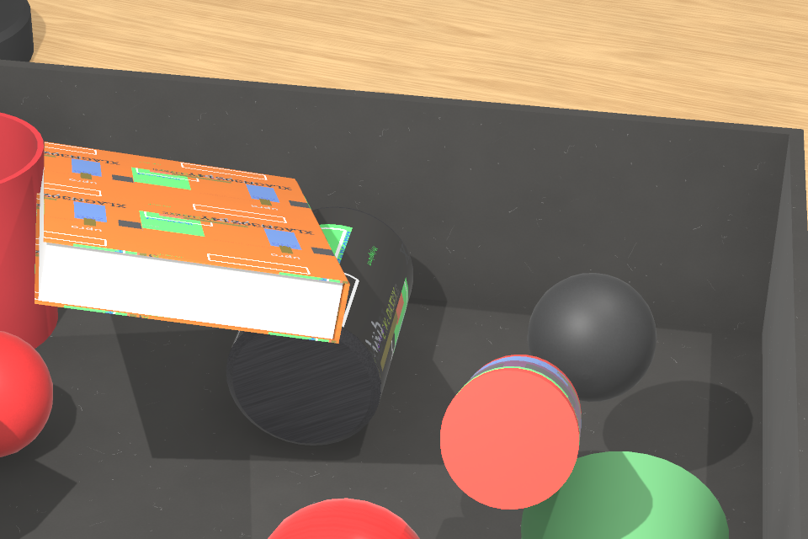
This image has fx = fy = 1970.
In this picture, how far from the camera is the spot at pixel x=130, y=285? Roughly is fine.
Roughly 80 centimetres
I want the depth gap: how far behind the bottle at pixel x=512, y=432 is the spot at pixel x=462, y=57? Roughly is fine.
Roughly 60 centimetres
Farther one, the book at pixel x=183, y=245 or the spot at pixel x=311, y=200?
The spot at pixel x=311, y=200
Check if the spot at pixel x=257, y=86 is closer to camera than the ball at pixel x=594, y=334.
No
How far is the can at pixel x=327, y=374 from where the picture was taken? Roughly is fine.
Roughly 91 centimetres
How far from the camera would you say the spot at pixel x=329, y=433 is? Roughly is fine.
Roughly 93 centimetres
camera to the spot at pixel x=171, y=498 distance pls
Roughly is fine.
Roughly 90 centimetres
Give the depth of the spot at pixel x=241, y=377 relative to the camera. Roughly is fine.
Roughly 92 centimetres
